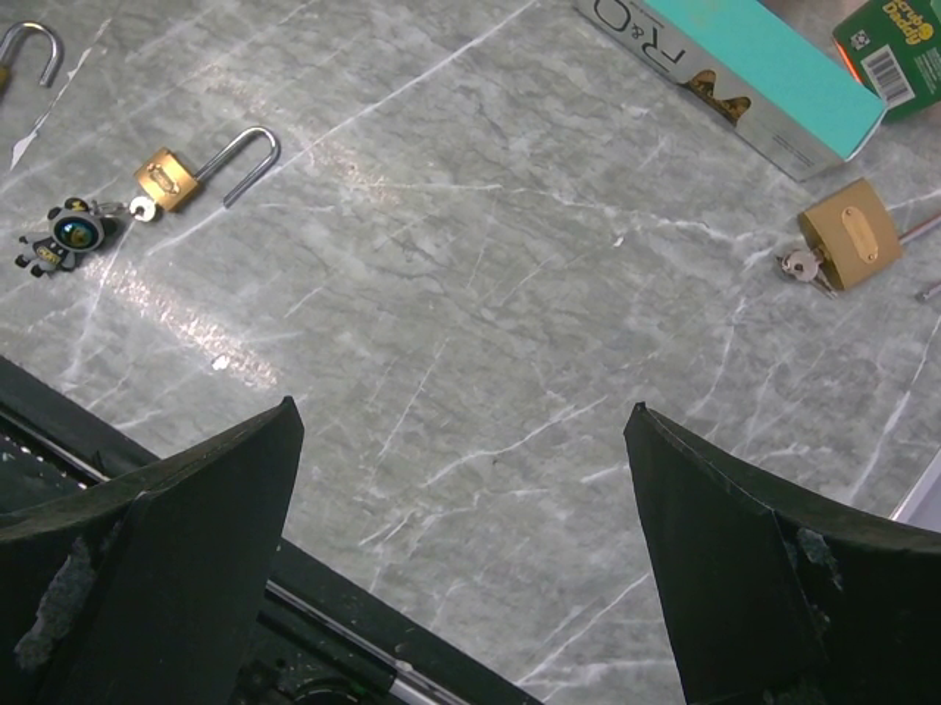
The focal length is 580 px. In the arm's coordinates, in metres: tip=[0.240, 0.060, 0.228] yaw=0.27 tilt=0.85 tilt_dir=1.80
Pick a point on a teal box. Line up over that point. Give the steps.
Teal box: at (750, 66)
Spot straight below the gripper: (464, 367)
Gap right in the image ≈ 0.161 m
Gap up in the image ≈ 0.171 m
Image right, in the arm's axes = (cos(yaw), sin(yaw)) = (cos(0.27), sin(0.27)) = (0.964, 0.267)
Image up, in the arm's axes = (-sin(yaw), cos(yaw)) = (-0.267, 0.964)
Move = gap right × image right + gap up × image up = 0.161 × (0.964, 0.267) + 0.171 × (-0.267, 0.964) = (0.110, 0.208) m
Target = tip + move = (0.240, 0.060) + (0.110, 0.208) = (0.350, 0.268) m
Distance to move = √(0.110² + 0.208²) = 0.235 m
Lined up before moving (within 0.02 m)? 0.235 ≥ 0.02, so no
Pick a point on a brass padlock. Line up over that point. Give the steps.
Brass padlock: at (850, 235)
Spot straight below the gripper: (464, 367)
Gap right in the image ≈ 0.243 m
Gap up in the image ≈ 0.083 m
Image right, in the arm's axes = (cos(yaw), sin(yaw)) = (cos(0.27), sin(0.27)) = (0.964, 0.267)
Image up, in the arm's axes = (-sin(yaw), cos(yaw)) = (-0.267, 0.964)
Move = gap right × image right + gap up × image up = 0.243 × (0.964, 0.267) + 0.083 × (-0.267, 0.964) = (0.212, 0.145) m
Target = tip + move = (0.240, 0.060) + (0.212, 0.145) = (0.452, 0.205) m
Distance to move = √(0.212² + 0.145²) = 0.257 m
Lined up before moving (within 0.02 m)? 0.257 ≥ 0.02, so no
